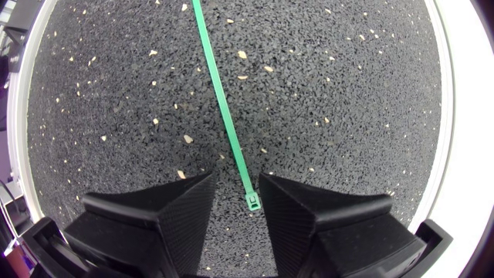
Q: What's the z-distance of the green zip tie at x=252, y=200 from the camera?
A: Roughly 12.0 centimetres.
